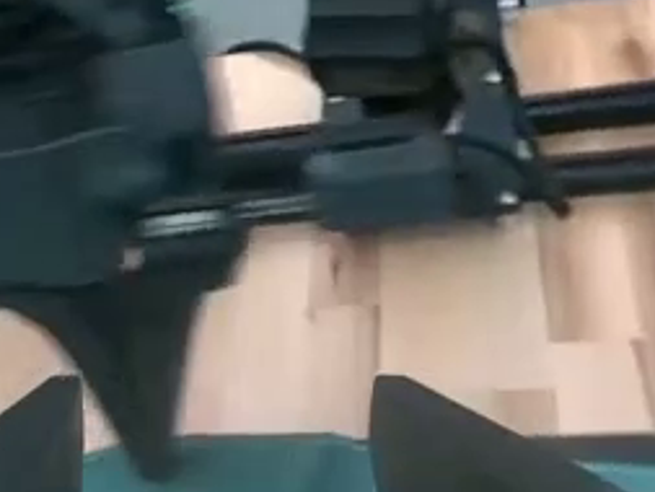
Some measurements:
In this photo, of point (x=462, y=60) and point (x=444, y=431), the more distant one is point (x=462, y=60).
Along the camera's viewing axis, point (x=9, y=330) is 578 millimeters out.
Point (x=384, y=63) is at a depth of 476 millimeters.
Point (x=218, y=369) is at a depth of 526 millimeters.
